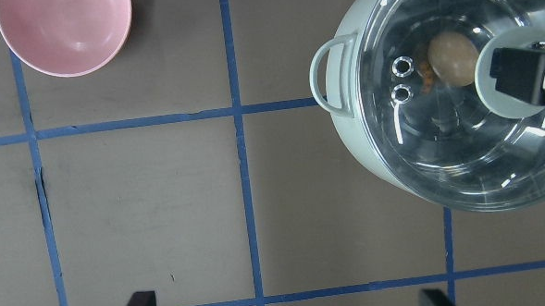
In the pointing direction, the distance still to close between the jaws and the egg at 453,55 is 271 mm.
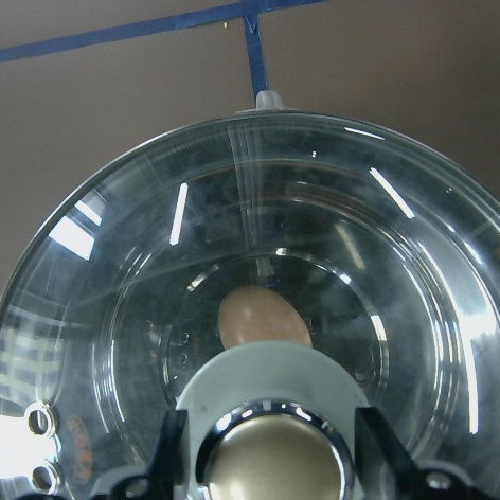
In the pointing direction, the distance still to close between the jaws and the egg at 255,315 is 96 mm.
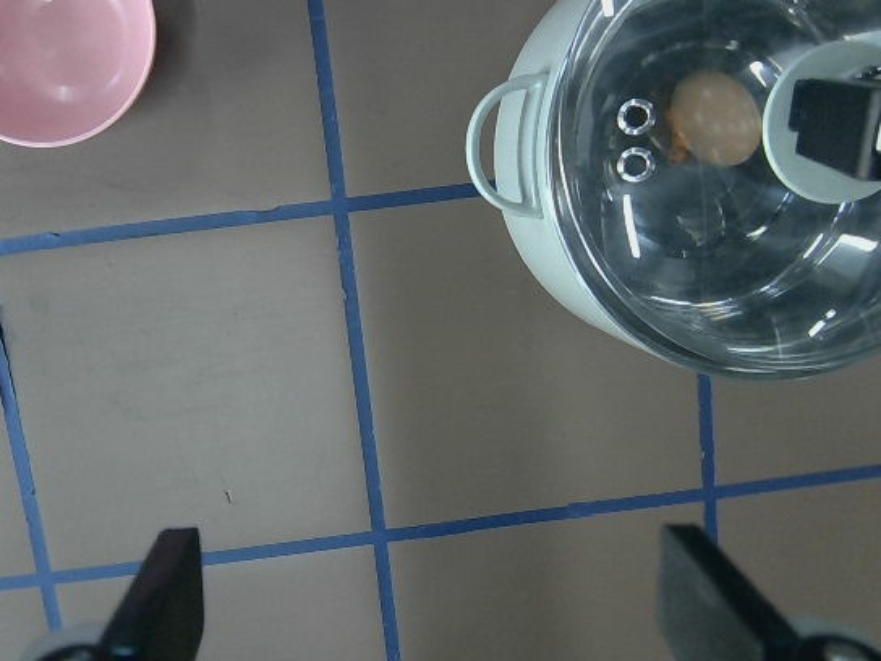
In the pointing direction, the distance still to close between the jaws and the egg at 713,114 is 273 mm.
